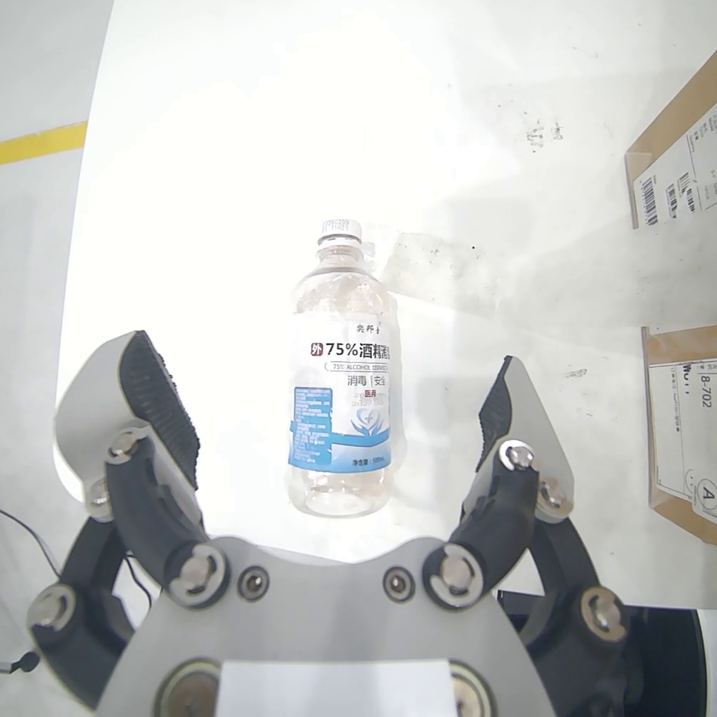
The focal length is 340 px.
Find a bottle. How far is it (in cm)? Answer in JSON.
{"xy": [343, 385], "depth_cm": 18.9}
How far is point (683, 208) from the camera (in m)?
0.163
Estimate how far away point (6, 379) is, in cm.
111.3
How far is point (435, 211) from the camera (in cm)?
24.4
